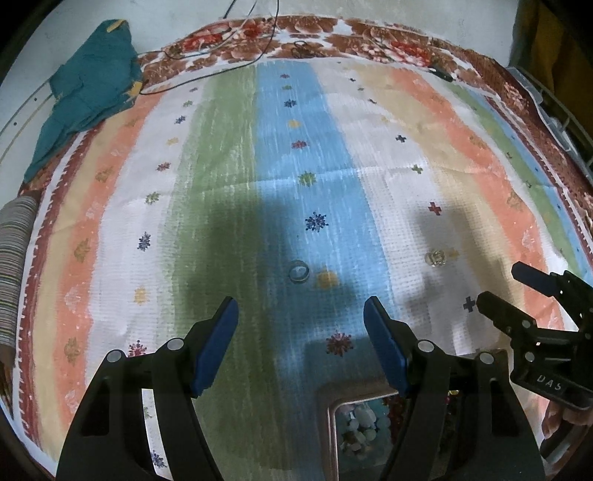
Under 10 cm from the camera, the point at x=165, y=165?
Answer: no
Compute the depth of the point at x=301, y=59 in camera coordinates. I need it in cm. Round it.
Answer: 43 cm
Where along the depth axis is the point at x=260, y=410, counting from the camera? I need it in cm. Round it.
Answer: 14 cm
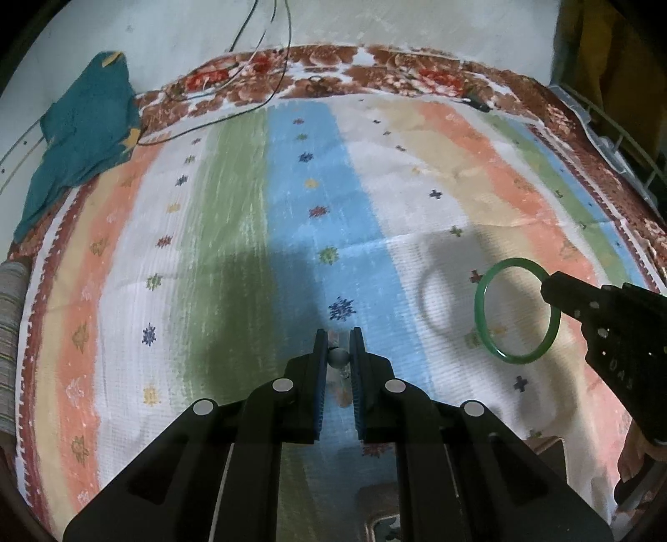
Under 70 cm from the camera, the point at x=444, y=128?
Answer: yes
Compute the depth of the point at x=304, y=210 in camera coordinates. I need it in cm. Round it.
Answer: 28 cm
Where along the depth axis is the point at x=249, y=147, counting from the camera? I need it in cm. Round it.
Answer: 35 cm
